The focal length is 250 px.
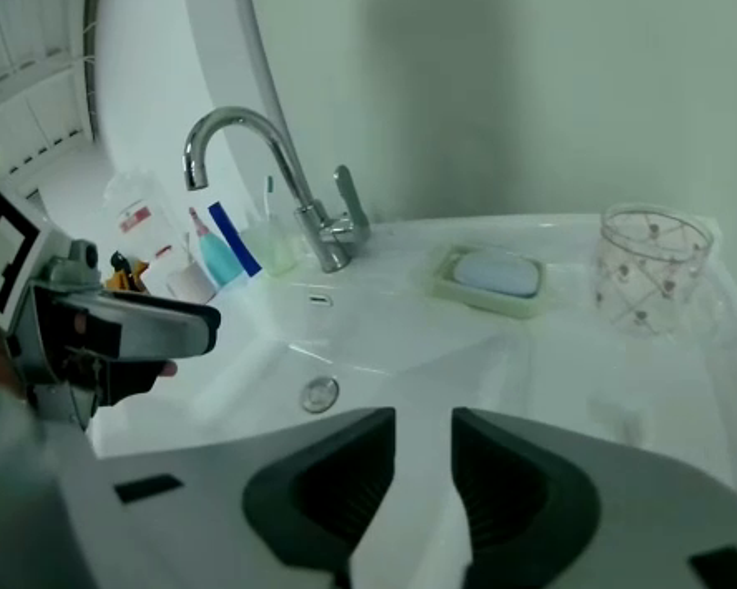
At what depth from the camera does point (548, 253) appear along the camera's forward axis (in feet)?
0.75

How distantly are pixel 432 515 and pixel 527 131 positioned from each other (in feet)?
1.64

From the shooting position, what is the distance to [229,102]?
45.3 cm

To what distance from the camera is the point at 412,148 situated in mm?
402

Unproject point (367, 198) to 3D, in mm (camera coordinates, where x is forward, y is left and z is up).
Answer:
(526, 6, 208)

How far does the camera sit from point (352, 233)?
33.2cm

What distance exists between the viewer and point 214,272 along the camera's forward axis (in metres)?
0.61

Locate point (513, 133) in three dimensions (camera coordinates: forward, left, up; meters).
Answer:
(0.290, -0.208, 0.243)

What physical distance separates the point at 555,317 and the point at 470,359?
0.11 m

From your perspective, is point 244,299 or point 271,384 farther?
point 244,299

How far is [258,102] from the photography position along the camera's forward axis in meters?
0.50

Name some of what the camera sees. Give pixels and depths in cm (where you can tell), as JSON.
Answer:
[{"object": "soap dish", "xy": [493, 276], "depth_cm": 22.0}, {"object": "drain", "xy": [319, 394], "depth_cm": 39.3}, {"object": "clear glass", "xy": [651, 267]}]

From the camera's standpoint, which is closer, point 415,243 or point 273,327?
point 415,243

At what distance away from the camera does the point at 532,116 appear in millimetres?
260

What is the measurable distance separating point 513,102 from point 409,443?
48.5 centimetres

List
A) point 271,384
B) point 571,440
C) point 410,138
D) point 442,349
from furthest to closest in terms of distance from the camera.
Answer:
point 271,384 > point 410,138 > point 442,349 > point 571,440

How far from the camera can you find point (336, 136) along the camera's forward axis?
1.571 feet

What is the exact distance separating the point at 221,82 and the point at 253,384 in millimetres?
635
